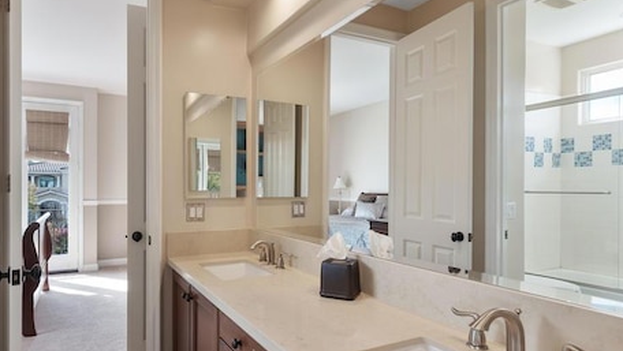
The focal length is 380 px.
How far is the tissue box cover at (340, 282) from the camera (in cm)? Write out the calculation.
Edge pixels: (348, 257), (348, 300)
True size ~ 17.6 cm
Apparent size = 300 - 257 = 43 px
Depth = focal length * true size / apparent size = 380 * 17.6 / 43 = 155.5 cm
